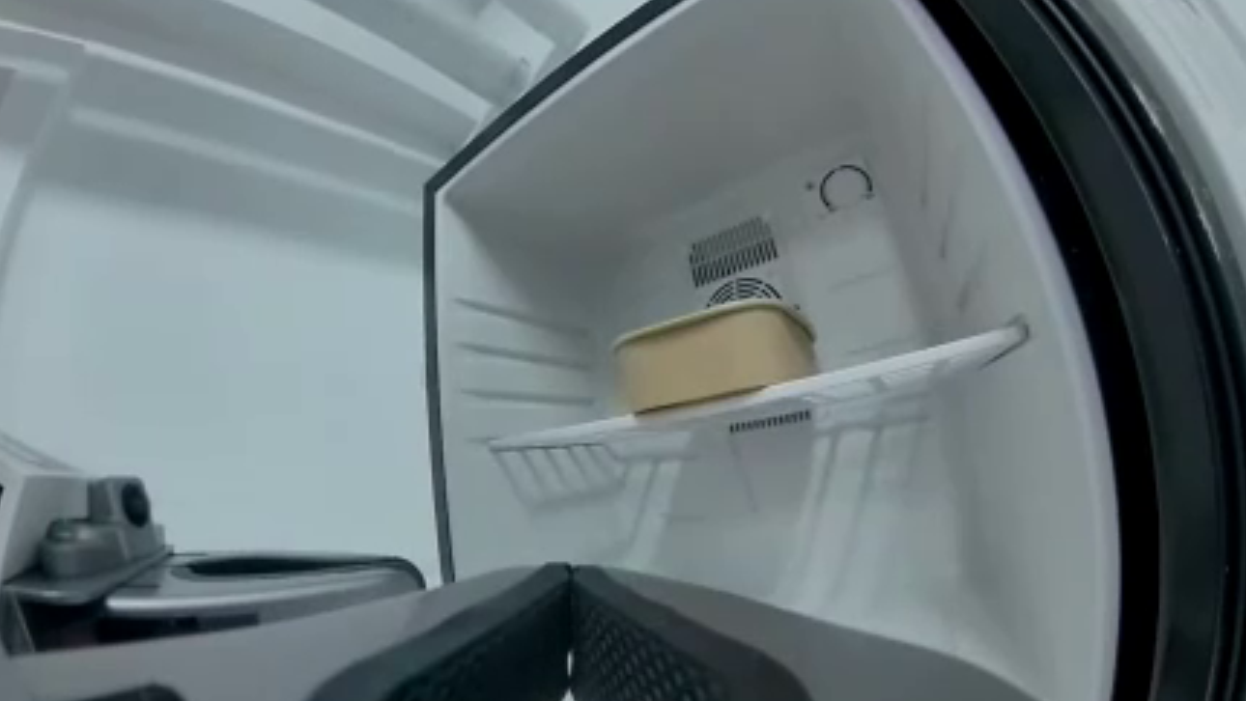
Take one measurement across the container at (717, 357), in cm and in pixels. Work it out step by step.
True span ≈ 4.9 cm
Edges: (704, 311), (723, 399)
Span in pixels = sqrt((723 - 704)^2 + (399 - 311)^2) = 90 px
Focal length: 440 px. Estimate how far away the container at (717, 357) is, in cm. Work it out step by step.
Distance from the camera = focal length * true span / span in pixels = 440 * 4.9 / 90 = 24.0 cm
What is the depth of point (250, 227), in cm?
74.0
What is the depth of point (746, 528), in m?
0.38
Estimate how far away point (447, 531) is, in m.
0.32
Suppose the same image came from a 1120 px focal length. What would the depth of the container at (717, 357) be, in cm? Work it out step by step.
Distance from the camera = focal length * true span / span in pixels = 1120 * 4.9 / 90 = 61.0 cm
